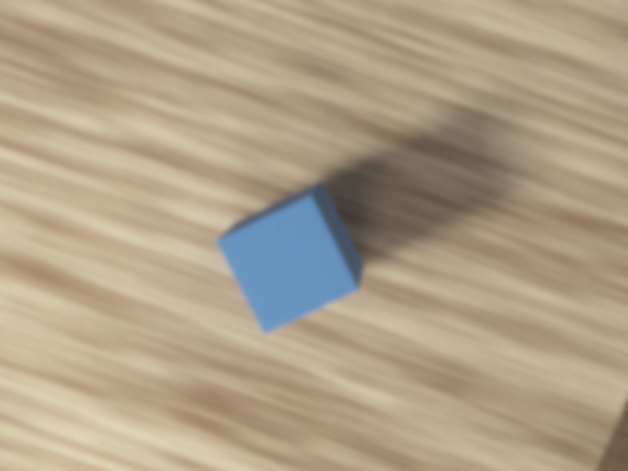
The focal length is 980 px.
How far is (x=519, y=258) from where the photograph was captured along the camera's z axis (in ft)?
1.344

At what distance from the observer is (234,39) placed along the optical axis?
0.404 m

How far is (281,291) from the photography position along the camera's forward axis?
380 millimetres

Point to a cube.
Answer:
(292, 258)

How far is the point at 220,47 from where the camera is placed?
1.330 feet

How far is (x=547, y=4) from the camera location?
38.8cm

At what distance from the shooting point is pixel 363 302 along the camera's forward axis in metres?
0.420
